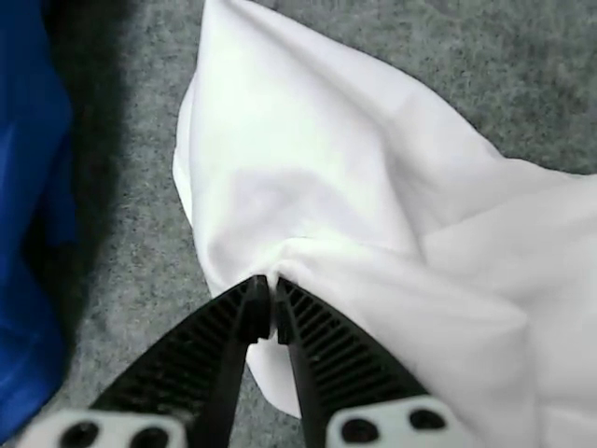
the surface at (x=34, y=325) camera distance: 13.1 centimeters
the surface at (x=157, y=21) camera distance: 15.3 centimeters
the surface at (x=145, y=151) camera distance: 14.8 centimeters
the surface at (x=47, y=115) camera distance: 12.7 centimeters
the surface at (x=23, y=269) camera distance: 12.6 centimeters
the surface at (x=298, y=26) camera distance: 13.6 centimeters
